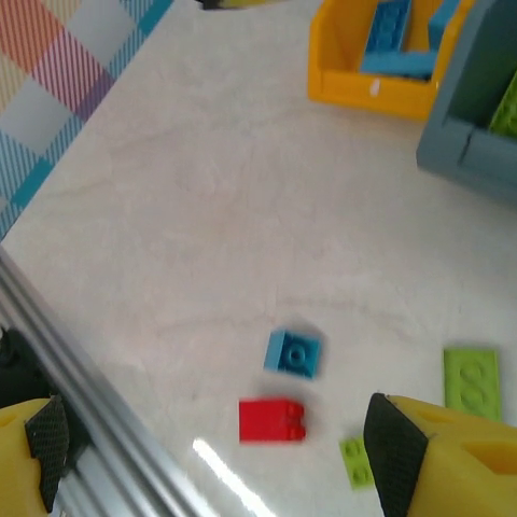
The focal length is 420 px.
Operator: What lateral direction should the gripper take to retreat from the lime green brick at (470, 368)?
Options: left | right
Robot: left
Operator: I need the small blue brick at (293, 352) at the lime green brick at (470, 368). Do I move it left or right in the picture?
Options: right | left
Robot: right
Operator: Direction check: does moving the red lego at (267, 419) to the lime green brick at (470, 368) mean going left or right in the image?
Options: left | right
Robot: right
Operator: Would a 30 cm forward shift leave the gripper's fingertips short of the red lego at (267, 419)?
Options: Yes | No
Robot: No
